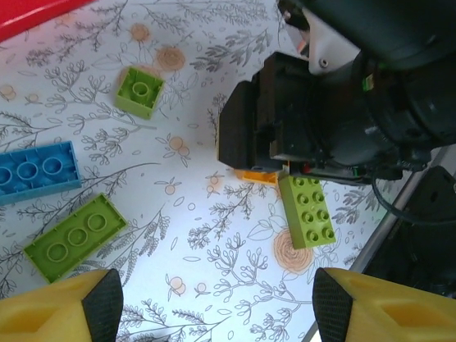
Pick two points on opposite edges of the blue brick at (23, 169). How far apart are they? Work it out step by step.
Real size ~ 3.4 cm
Edges: (20, 150), (29, 199)
Size in the image = sqrt((29 - 20)**2 + (199 - 150)**2) = 50 px
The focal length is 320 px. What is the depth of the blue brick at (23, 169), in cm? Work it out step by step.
Distance from the camera = focal length * real size / size in the image = 320 * 3.4 / 50 = 21.8 cm
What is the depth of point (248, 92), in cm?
20.2
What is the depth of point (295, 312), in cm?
26.4
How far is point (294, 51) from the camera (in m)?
0.363
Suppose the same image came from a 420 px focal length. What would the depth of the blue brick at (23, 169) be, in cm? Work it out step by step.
Distance from the camera = focal length * real size / size in the image = 420 * 3.4 / 50 = 28.6 cm
